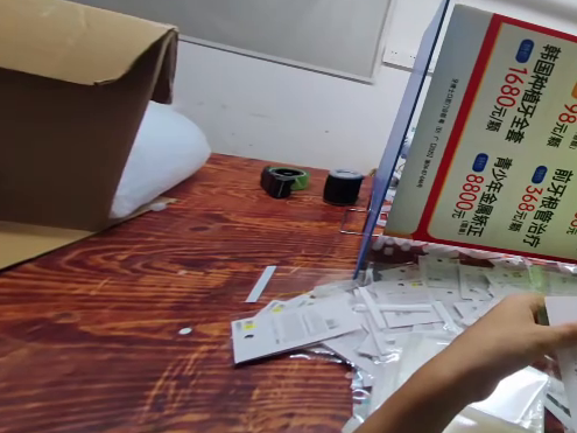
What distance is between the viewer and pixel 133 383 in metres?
0.545

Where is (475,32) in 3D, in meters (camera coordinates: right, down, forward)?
(0.256, -0.398, 0.524)

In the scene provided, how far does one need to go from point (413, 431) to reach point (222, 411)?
0.277 metres

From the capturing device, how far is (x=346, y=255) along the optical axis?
79.8 cm

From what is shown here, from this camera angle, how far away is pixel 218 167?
4.355 ft

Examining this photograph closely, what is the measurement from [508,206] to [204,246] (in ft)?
1.822

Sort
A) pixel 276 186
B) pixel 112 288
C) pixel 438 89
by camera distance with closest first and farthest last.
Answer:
pixel 438 89, pixel 112 288, pixel 276 186

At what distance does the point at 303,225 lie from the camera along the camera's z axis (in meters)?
0.925

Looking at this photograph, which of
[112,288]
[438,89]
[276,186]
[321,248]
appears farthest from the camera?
[276,186]

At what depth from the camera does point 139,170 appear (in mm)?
911

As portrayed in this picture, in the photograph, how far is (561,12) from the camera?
4.655ft

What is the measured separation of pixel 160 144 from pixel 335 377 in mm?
707

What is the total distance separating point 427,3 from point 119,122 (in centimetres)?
160.7

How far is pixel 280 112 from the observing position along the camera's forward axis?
2.194 meters

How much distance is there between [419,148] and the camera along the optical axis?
0.699 m

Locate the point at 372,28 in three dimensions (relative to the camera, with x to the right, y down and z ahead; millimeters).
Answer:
(300, -1176, 1736)

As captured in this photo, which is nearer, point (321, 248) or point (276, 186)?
point (321, 248)

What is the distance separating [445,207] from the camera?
74.5 centimetres

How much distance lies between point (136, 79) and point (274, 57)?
1346mm

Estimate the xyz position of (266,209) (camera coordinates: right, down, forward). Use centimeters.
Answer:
(-4.7, -2.3, 101.8)

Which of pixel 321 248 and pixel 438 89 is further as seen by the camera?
pixel 321 248

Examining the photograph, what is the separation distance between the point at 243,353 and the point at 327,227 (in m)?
0.428
